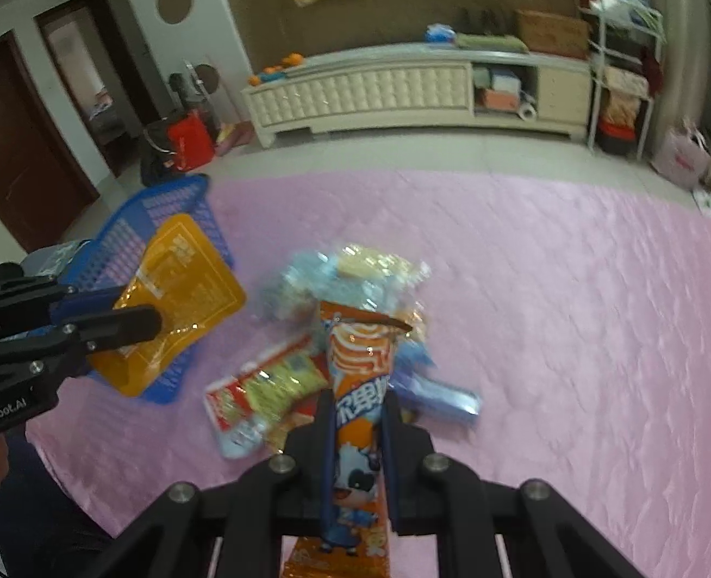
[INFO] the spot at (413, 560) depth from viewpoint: 0.167 metres
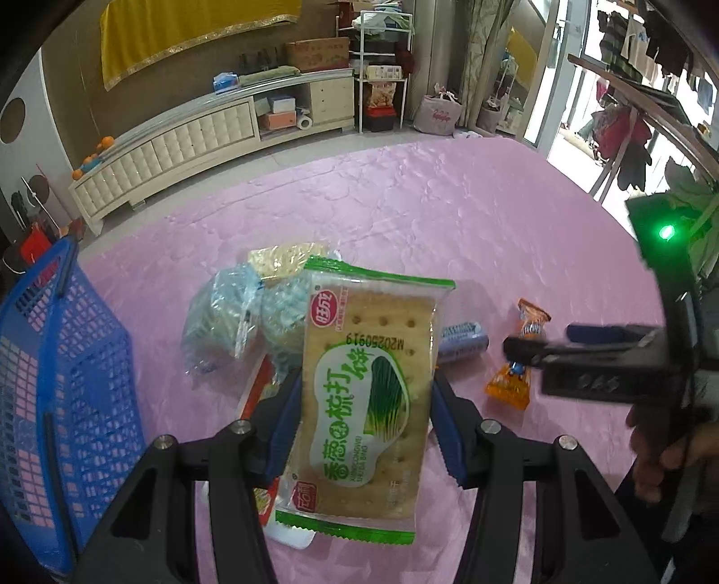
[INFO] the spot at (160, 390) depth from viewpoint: 0.191 metres
